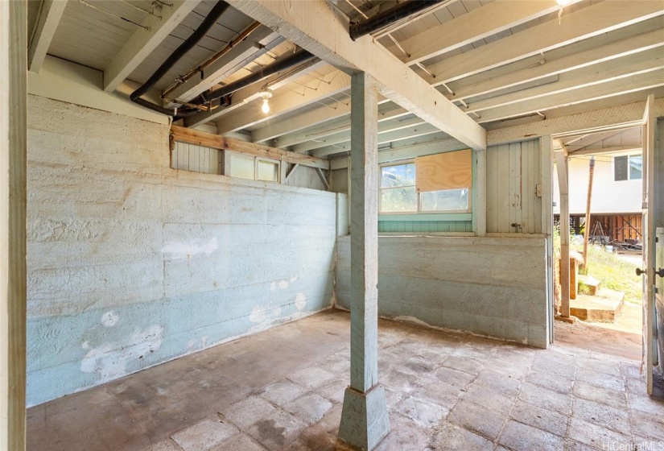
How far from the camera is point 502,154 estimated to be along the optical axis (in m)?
4.00

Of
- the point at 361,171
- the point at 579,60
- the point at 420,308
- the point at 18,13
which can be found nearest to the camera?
the point at 18,13

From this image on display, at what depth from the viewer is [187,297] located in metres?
3.34

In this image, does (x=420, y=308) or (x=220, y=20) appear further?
(x=420, y=308)

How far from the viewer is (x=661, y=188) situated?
9.39ft

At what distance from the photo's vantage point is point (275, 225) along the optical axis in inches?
169

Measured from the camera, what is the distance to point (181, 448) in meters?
1.91

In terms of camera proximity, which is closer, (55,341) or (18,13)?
(18,13)

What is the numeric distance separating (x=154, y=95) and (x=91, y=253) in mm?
1640

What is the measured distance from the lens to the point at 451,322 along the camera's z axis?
4043 mm

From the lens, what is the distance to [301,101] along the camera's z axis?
307 centimetres

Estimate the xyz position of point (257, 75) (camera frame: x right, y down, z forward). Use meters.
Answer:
(-0.58, -1.16, 2.39)

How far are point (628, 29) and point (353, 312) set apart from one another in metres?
2.74

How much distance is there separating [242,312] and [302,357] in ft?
3.51

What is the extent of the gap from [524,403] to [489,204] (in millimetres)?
2466

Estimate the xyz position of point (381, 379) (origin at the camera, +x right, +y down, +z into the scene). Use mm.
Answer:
(439, 1379, 2764)

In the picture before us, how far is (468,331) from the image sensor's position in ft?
12.9

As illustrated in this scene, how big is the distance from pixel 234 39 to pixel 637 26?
9.08ft

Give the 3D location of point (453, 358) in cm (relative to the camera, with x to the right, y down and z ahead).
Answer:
(125, 137, 317)

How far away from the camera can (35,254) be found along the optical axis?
2.42 metres

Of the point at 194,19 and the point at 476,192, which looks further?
the point at 476,192

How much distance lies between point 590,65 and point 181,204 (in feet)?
13.2

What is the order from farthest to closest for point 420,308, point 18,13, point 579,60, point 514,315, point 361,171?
point 420,308, point 514,315, point 579,60, point 361,171, point 18,13
